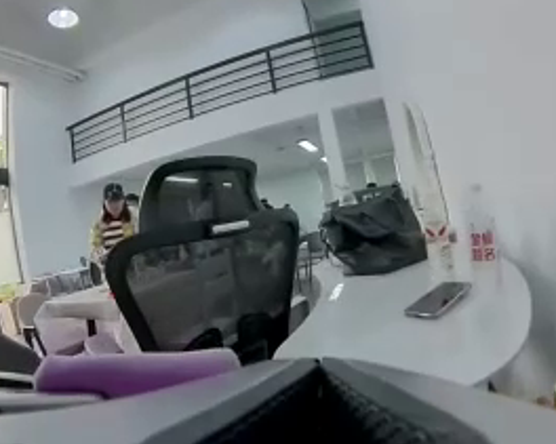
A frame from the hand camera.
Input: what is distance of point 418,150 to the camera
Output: roughly 1.73 metres
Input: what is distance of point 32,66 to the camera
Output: roughly 4.39 metres
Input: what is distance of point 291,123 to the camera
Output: roughly 4.12 metres
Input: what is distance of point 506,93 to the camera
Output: roughly 0.58 metres
